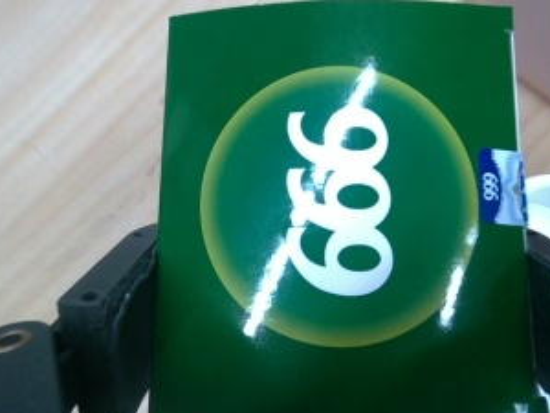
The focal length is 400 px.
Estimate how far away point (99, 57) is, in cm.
24.0
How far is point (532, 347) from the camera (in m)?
0.076
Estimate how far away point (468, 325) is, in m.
0.076
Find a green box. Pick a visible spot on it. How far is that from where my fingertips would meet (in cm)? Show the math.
Where the fingertips would meet: at (322, 246), depth ≈ 11.4 cm
Green box: at (343, 320), depth ≈ 7.7 cm
Ahead = object depth - fingertip depth = 7.7 - 11.4 = -3.7 cm
Right of the fingertips ≈ 0.1 cm
Down from the fingertips ≈ 1.2 cm
Distance = √(ahead² + right² + down²) = √((-3.7)² + 0.1² + 1.2²) = 3.9 cm
